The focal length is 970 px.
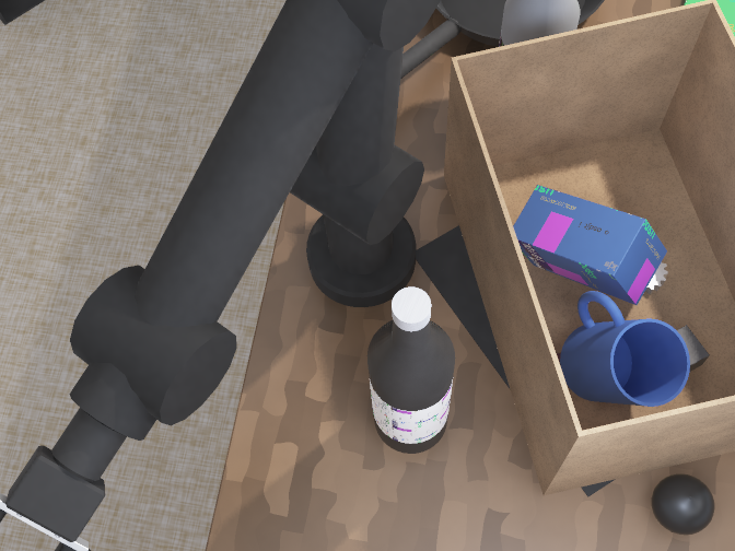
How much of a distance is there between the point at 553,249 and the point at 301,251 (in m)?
0.286

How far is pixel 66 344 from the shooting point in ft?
6.531

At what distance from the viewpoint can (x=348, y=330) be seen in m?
1.052

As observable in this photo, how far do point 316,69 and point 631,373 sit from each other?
505 millimetres

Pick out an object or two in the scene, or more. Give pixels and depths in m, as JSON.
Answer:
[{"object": "bottle", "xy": [410, 375], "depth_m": 0.804}, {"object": "mug", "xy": [637, 358], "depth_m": 0.995}, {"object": "ball", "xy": [683, 504], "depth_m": 0.908}, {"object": "box", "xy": [590, 243], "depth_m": 0.961}]

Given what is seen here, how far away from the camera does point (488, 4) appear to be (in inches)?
48.18

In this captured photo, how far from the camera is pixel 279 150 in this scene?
0.703 metres

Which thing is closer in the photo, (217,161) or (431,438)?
(217,161)

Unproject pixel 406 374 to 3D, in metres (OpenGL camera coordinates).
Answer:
(0.032, -0.082, -0.804)

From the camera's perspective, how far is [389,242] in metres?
1.014

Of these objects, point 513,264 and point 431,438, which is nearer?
point 513,264

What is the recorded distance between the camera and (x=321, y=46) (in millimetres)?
679

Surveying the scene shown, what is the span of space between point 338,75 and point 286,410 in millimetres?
435

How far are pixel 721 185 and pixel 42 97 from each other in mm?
1715

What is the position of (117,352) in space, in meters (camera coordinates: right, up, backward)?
(-0.194, -0.060, -0.742)

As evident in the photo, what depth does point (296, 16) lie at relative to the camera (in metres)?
0.680

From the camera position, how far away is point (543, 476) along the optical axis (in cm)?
94.8
